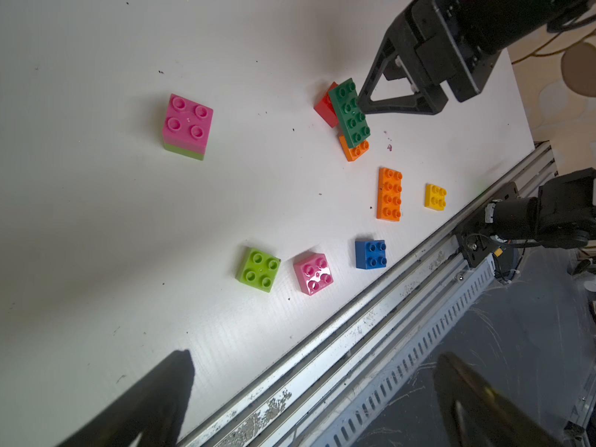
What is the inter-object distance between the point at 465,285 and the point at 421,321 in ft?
0.35

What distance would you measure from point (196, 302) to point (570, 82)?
77.3 centimetres

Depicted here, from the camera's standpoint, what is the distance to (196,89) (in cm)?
24.0

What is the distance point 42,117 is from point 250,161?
15.5 centimetres

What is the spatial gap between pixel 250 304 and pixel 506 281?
1.481ft

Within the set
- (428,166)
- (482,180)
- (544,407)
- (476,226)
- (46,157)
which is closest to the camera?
(46,157)

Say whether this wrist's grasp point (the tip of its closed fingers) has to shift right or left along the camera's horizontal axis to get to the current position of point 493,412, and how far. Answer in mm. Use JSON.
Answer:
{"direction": "right", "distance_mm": 46}

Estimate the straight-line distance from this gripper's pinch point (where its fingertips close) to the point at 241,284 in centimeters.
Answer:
16.3

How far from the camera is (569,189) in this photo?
0.30 m

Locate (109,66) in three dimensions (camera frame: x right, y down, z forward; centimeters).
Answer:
(-15.5, -12.2, 21.4)

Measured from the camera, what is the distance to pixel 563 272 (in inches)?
20.33

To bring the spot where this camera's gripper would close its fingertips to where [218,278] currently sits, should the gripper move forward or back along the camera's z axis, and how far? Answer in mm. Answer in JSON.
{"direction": "forward", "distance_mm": 143}

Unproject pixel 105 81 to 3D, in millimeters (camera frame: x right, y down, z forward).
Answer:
(-157, -109, 212)

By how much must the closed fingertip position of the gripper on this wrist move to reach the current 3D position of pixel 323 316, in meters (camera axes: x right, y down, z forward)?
(0.024, 0.048, 0.185)

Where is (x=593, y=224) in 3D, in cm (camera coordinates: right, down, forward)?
(35.3, 0.1, 27.5)

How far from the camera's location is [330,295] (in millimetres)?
285

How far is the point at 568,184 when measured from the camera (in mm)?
305

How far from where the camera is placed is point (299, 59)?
285 millimetres

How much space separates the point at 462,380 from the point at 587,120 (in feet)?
2.38

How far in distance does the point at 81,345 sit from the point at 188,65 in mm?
236

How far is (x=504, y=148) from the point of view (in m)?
0.45

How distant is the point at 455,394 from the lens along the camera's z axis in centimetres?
7.8

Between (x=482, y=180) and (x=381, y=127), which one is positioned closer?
(x=381, y=127)

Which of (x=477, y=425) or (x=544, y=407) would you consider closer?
(x=477, y=425)

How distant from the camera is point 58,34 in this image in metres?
0.20

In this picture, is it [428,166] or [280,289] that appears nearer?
[280,289]

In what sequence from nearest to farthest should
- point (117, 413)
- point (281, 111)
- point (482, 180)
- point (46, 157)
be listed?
point (117, 413) < point (46, 157) < point (281, 111) < point (482, 180)
